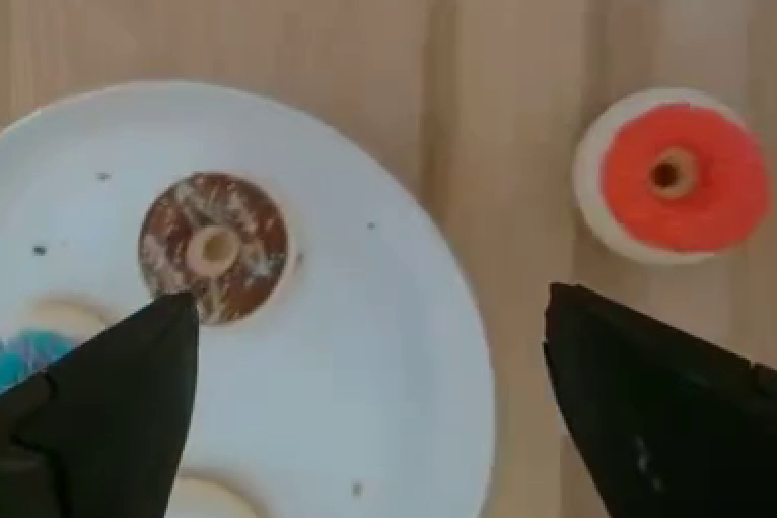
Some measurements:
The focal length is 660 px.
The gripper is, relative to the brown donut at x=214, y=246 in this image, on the right.
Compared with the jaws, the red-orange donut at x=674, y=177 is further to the right in the image.
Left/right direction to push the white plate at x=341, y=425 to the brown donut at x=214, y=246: left.
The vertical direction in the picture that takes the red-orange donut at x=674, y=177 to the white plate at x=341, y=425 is down.
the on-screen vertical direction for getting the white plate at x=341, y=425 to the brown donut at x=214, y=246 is up
